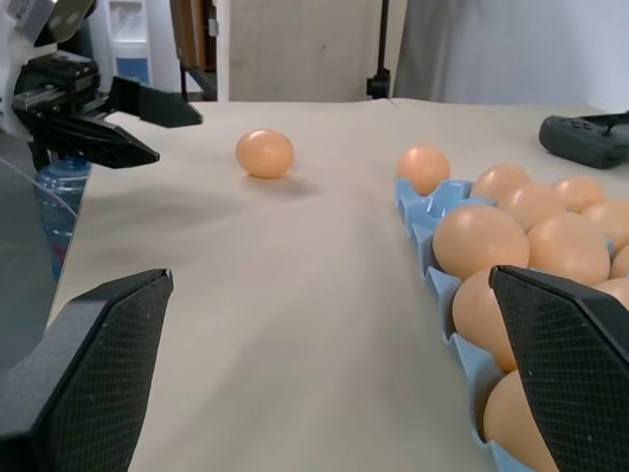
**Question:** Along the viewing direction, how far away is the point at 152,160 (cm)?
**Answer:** That's 30.3 centimetres.

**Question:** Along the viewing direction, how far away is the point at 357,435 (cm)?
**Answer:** That's 17.4 centimetres.

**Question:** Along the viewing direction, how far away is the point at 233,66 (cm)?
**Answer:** That's 106.9 centimetres.

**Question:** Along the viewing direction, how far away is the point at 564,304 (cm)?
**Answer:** That's 7.6 centimetres.

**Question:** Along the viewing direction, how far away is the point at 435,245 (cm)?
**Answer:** That's 23.5 centimetres.

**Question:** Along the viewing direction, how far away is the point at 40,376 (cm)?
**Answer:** That's 5.9 centimetres.

